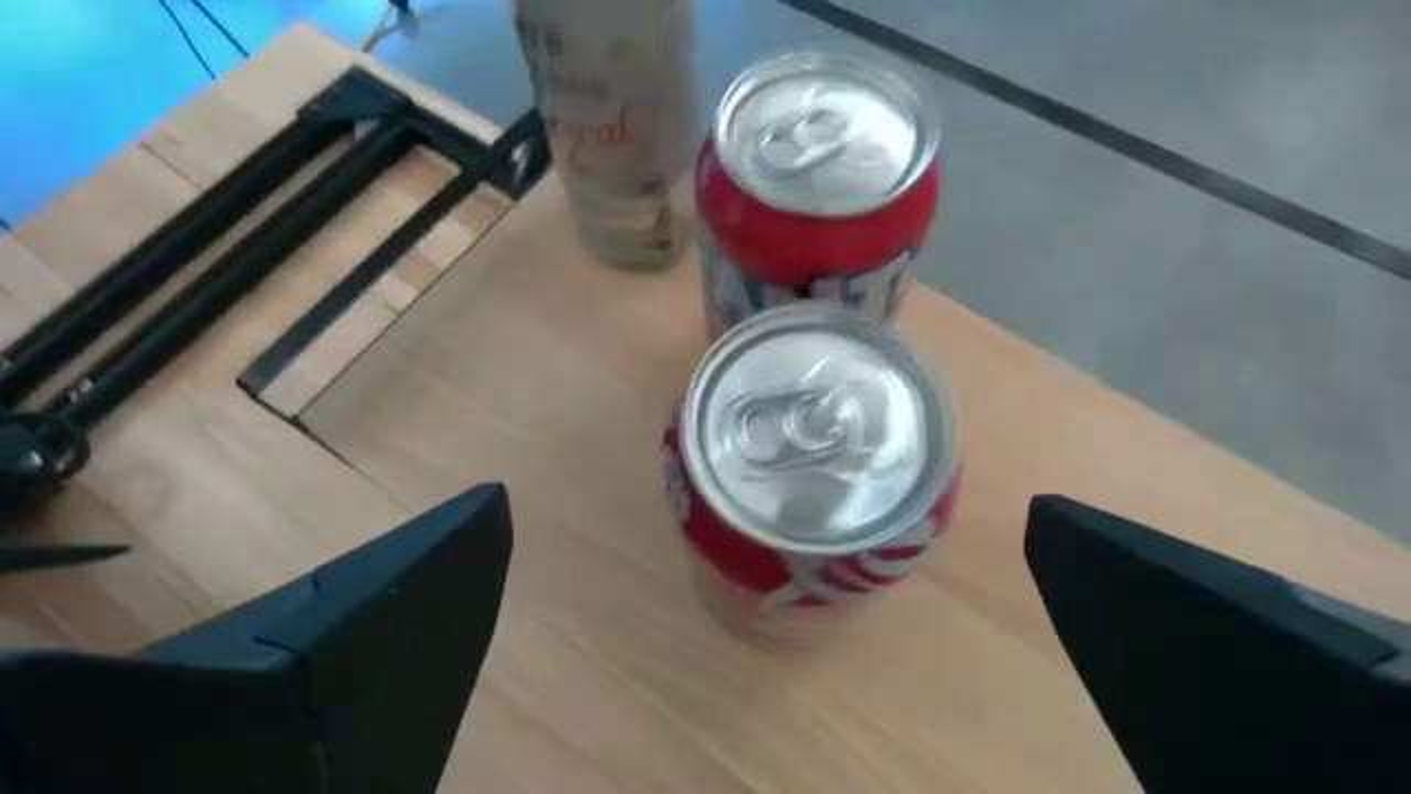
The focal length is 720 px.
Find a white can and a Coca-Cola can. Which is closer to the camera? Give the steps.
White can: at (609, 47), depth ≈ 20.7 cm
Coca-Cola can: at (810, 444), depth ≈ 14.5 cm
Comparison: 14.5 < 20.7
Closer to the camera: Coca-Cola can
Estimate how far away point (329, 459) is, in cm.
42.8
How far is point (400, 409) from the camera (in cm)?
28.0
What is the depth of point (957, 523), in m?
0.258
